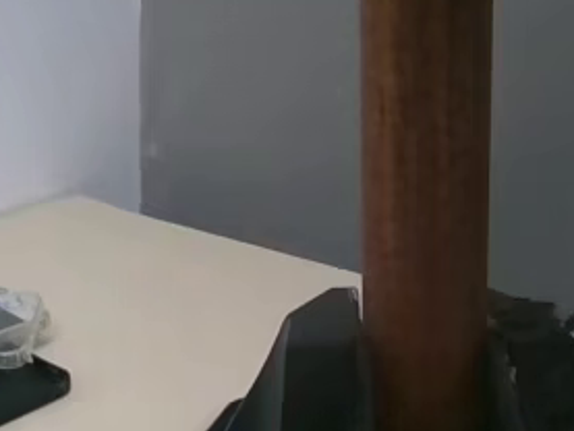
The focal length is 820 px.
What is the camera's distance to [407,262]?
7.5 centimetres

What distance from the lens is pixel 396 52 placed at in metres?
0.074

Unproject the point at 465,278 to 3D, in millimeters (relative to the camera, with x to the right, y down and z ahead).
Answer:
(16, 6, 75)

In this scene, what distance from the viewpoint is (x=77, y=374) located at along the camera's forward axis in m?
0.513

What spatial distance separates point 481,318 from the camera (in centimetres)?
7.6

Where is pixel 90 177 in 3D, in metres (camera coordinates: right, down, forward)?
(-0.221, -0.043, 0.950)

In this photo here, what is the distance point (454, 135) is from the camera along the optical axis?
0.073m

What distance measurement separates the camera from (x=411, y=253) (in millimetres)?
75

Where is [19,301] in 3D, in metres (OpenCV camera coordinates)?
(-0.181, 0.059, 0.569)

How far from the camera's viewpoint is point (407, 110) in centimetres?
7.4

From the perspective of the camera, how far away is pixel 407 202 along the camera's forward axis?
74 millimetres

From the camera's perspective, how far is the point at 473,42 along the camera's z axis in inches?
2.91
